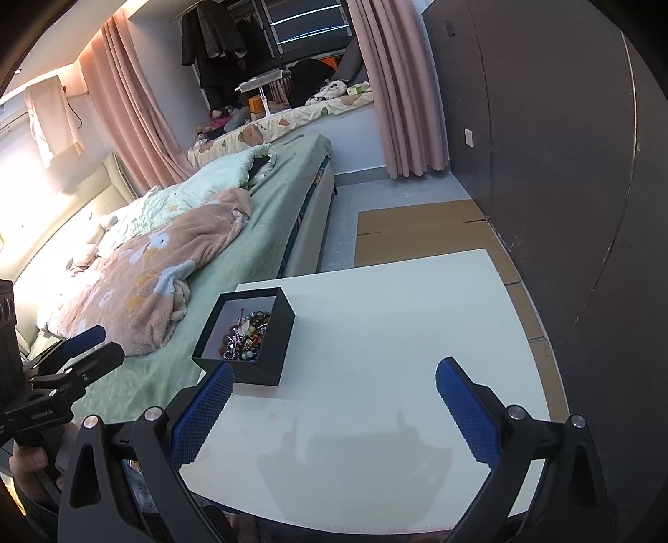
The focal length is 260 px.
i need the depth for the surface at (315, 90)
about 1576 millimetres
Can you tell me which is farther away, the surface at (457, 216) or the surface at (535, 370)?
the surface at (457, 216)
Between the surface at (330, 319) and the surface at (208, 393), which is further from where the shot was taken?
the surface at (330, 319)
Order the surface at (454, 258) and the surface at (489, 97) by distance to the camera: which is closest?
the surface at (454, 258)
